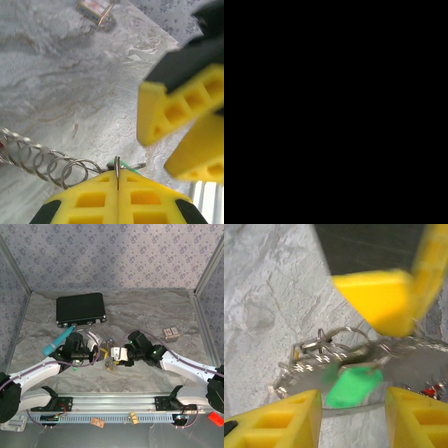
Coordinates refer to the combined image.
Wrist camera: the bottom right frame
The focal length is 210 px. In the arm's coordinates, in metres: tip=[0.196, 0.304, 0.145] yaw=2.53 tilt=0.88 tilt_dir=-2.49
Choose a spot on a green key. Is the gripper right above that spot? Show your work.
Green key: at (352, 386)
Spot straight below the gripper: (343, 399)
Error right in the picture ≈ 0.003 m
Error up in the picture ≈ 0.006 m
Picture right, in the arm's axes = (cos(yaw), sin(yaw)) = (cos(2.53), sin(2.53)) = (-0.819, 0.574)
Picture up, in the arm's axes = (-sin(yaw), cos(yaw)) = (-0.574, -0.819)
Move = error right × picture right + error up × picture up = 0.003 × (-0.819, 0.574) + 0.006 × (-0.574, -0.819) = (-0.006, -0.003) m
New position = tip + move = (0.196, 0.304) + (-0.006, -0.003) = (0.190, 0.301) m
Distance to move = √((-0.006)² + (-0.003)²) = 0.007 m
Lined up (within 0.02 m)? 0.007 < 0.02, so yes
